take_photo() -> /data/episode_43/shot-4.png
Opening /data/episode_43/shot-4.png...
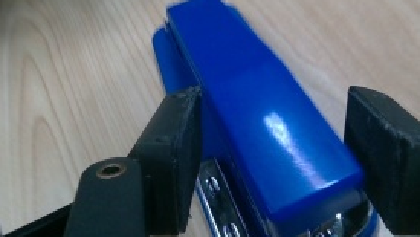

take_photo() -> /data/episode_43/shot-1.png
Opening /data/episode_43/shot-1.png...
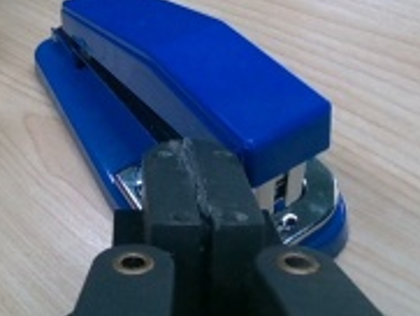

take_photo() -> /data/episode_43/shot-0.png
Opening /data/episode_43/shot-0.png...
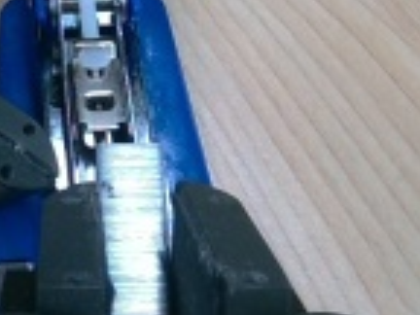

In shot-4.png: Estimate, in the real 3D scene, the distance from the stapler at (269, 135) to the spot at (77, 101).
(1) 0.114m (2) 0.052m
(1) 0.114m
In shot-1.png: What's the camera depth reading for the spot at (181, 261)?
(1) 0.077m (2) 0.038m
(1) 0.077m
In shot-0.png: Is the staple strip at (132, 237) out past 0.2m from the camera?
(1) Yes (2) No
(2) No
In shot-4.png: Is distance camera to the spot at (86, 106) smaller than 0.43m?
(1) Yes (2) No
(1) Yes
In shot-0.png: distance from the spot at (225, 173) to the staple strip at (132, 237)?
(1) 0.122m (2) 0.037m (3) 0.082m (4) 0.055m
(3) 0.082m
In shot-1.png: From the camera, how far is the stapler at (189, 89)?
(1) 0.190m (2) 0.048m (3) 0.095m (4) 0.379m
(3) 0.095m
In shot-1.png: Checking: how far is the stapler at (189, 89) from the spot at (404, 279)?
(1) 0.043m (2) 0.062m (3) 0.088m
(3) 0.088m
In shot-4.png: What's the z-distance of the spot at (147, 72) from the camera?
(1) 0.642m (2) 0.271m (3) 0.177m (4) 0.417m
(3) 0.177m
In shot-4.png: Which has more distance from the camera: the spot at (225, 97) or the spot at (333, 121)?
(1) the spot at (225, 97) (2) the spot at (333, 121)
(2) the spot at (333, 121)
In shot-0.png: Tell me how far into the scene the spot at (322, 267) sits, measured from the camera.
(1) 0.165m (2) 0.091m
(1) 0.165m
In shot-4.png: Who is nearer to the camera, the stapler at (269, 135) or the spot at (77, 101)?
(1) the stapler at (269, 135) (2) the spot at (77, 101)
(1) the stapler at (269, 135)
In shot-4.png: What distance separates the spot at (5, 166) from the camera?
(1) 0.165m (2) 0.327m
(1) 0.165m
